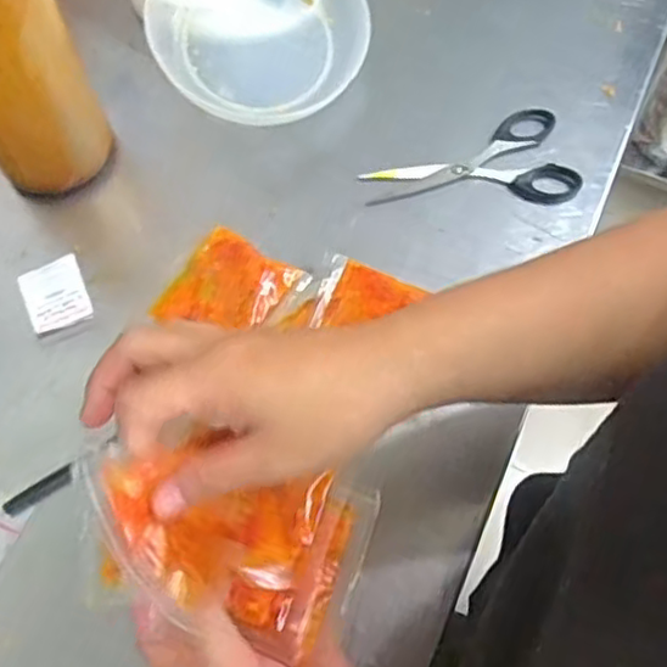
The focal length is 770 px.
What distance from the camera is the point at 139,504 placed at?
0.313 metres

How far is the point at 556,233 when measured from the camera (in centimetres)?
53.2

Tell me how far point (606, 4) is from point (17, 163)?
18.89 inches

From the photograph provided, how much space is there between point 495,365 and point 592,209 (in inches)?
10.52

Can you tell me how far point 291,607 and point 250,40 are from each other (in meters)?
0.423

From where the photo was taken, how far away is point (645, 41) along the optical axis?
601mm

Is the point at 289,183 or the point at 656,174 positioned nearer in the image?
the point at 289,183

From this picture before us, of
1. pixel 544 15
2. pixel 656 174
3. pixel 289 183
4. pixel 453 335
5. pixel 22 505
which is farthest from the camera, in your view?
pixel 656 174

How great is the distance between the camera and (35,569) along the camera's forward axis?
0.453 m

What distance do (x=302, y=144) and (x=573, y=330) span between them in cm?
30.5

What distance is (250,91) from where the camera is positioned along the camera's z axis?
57.2 cm

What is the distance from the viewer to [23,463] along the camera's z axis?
47.6cm

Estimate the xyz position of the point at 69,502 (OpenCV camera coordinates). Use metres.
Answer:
(-0.154, 0.096, 0.467)

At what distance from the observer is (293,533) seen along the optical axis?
0.352 meters

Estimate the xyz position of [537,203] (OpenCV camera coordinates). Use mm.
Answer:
(146, -95, 539)

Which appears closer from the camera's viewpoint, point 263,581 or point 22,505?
point 263,581

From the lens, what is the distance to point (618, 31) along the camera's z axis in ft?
1.976

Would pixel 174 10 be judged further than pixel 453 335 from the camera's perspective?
Yes

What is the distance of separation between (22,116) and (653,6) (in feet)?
1.650

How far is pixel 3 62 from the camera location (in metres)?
0.439

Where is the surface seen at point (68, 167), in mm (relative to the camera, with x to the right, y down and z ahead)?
(-182, -117, 527)

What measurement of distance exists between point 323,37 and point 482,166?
16.5cm

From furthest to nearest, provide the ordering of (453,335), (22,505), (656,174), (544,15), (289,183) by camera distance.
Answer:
(656,174) > (544,15) > (289,183) > (22,505) > (453,335)
